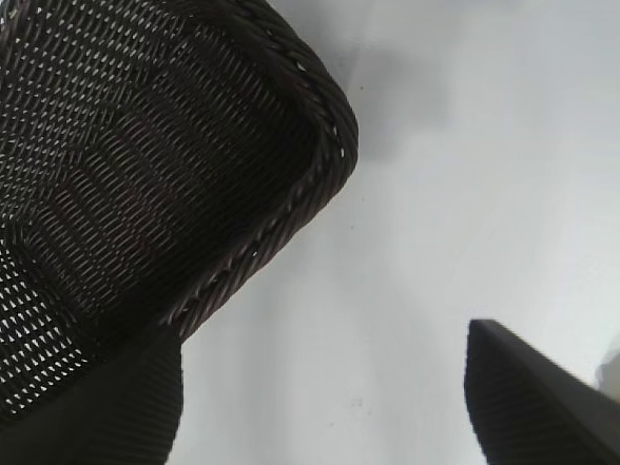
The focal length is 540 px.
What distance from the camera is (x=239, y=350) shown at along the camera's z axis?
35.9 centimetres

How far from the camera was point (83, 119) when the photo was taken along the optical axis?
36.4 centimetres

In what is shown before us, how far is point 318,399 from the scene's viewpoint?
34.5cm

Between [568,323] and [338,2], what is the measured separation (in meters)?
0.240

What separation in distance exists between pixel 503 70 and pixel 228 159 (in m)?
0.179

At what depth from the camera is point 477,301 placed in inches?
12.74

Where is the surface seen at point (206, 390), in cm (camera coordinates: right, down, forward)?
(-6.9, 10.5, 36.4)

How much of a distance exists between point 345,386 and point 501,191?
15.3cm

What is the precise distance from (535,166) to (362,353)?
0.502 feet

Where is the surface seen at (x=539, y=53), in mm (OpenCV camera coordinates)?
(134, -105, 316)

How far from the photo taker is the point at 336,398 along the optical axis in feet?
1.124

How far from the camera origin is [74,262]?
15.22 inches

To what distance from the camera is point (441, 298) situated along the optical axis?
0.329 m

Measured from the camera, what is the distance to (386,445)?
33.4 cm

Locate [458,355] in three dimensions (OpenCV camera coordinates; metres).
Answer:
(0.089, 0.074, 0.325)

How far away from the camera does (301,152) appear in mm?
343

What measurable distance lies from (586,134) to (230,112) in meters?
0.217

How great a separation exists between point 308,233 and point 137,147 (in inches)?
5.30
